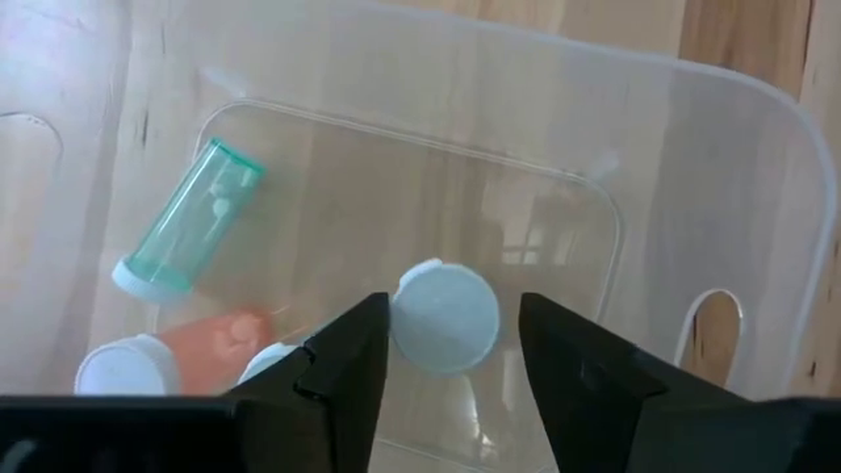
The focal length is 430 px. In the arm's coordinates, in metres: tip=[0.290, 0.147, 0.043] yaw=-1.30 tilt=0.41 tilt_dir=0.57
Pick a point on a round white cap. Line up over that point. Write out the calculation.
Round white cap: pixel (162, 294)
Spot straight below the gripper: (462, 314)
Gap right in the picture ≈ -0.112 m
Gap up in the picture ≈ 0.001 m
Picture right, in the arm's axes = (cos(yaw), sin(yaw)) = (cos(-1.30), sin(-1.30)) = (0.267, -0.964)
Picture up, in the arm's axes = (-sin(yaw), cos(yaw)) = (0.964, 0.267)
Move = gap right × picture right + gap up × picture up = -0.112 × (0.267, -0.964) + 0.001 × (0.964, 0.267) = (-0.029, 0.108) m
New position = tip + move = (0.290, 0.147) + (-0.029, 0.108) = (0.261, 0.255) m
Length of the move = √((-0.029)² + 0.108²) = 0.112 m
Lined up already (within 0.02 m)? 0.112 ≥ 0.02, so no
